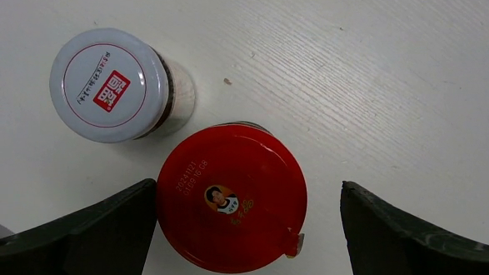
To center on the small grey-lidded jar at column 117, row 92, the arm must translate left.
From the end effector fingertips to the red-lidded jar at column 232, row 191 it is 0.6 in.
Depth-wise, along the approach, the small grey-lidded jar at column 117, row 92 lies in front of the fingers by 2.0 in.
